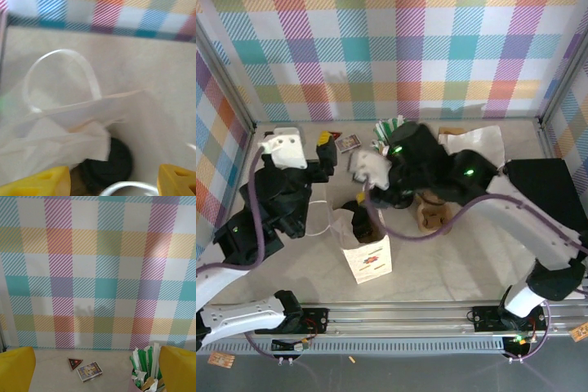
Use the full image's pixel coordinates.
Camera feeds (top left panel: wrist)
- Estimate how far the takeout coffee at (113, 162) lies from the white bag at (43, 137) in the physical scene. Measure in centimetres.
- 15.2 centimetres
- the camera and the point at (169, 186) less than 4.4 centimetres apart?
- No
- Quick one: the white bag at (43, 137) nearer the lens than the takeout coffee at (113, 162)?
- Yes
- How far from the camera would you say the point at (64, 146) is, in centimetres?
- 25.2 centimetres
